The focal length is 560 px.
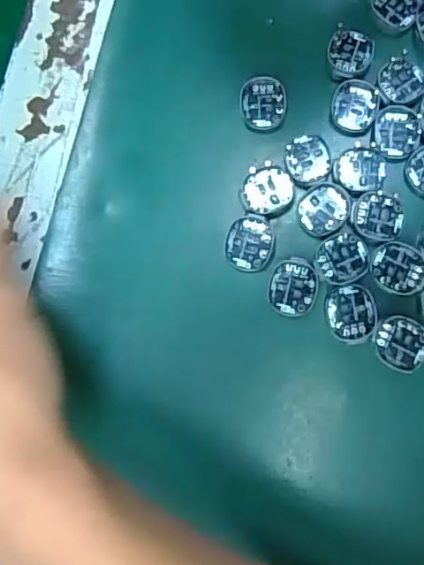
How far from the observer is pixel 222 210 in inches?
12.66

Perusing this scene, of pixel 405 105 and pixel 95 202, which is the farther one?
pixel 95 202

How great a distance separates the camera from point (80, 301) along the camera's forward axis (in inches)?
12.22

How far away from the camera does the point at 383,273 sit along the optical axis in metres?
0.28

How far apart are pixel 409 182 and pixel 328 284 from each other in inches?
2.70

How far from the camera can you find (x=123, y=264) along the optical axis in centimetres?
31.6

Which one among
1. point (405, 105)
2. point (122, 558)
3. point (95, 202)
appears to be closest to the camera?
point (122, 558)

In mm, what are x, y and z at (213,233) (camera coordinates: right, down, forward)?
(2, -30, 322)

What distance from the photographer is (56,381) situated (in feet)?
0.76

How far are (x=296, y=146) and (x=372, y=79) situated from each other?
0.186ft

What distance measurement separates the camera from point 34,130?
12.45 inches

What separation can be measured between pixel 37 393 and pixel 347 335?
0.14 metres

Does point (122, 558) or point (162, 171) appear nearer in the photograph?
point (122, 558)

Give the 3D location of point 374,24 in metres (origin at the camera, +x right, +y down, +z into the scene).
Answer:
(0.090, -0.145, 0.283)

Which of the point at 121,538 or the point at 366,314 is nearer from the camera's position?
the point at 121,538

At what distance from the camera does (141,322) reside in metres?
0.32

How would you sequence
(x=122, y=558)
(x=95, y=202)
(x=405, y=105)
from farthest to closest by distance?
(x=95, y=202), (x=405, y=105), (x=122, y=558)

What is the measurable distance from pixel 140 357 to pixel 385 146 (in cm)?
17.0

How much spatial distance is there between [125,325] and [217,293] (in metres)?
0.05

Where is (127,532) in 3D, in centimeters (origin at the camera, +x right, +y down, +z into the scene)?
(-2.5, 7.9, 21.7)

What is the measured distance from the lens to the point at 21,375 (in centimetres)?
22.7

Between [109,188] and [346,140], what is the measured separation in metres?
0.13

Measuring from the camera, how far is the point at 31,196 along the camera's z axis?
0.32 meters
